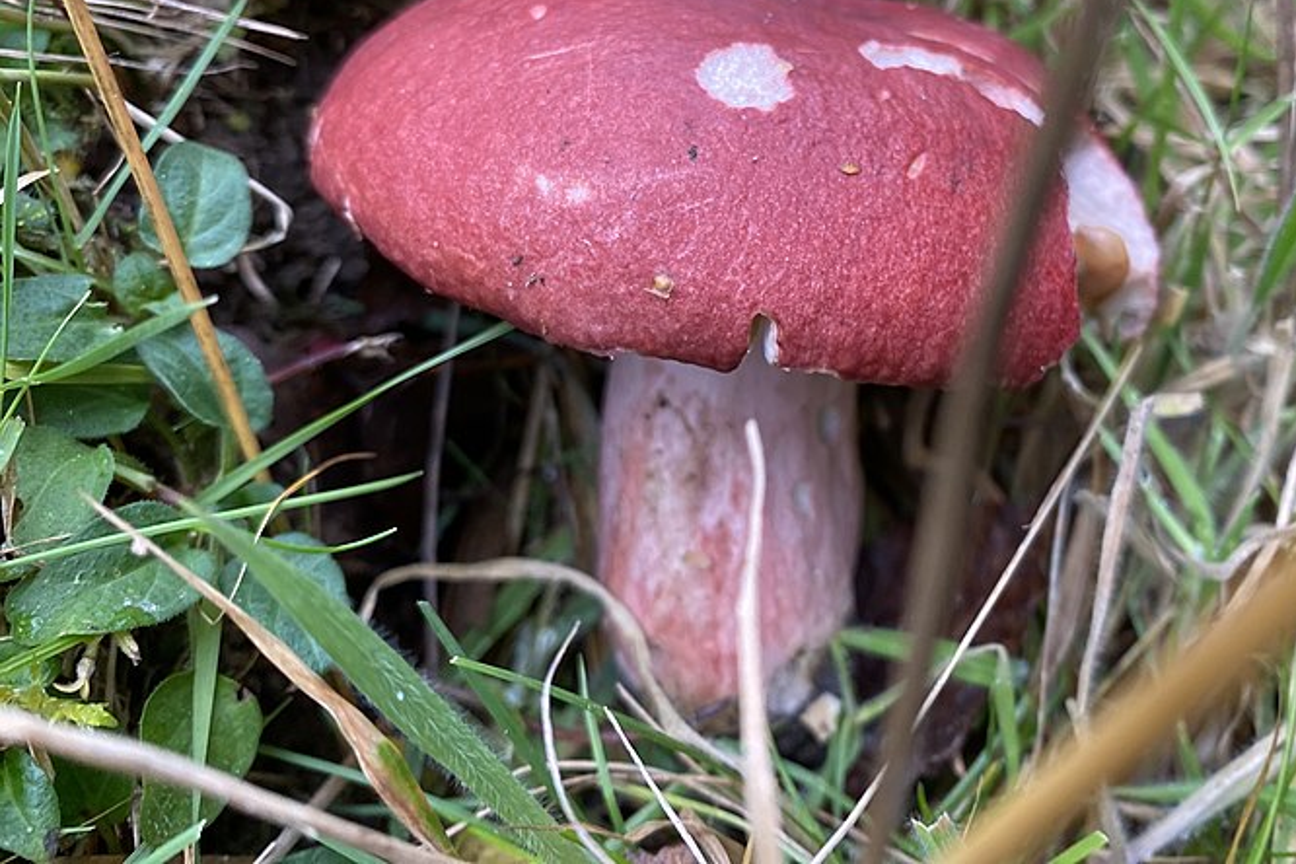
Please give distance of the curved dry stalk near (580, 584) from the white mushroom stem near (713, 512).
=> Straight line: 1.6 centimeters.
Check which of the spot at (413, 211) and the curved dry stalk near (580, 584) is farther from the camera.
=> The curved dry stalk near (580, 584) is deeper.
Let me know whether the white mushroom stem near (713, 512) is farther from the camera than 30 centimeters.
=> Nope
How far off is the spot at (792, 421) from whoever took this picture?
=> It's about 16.2 centimeters away.
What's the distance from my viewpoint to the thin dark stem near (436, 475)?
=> The thin dark stem near (436, 475) sits about 17.0 centimeters away.
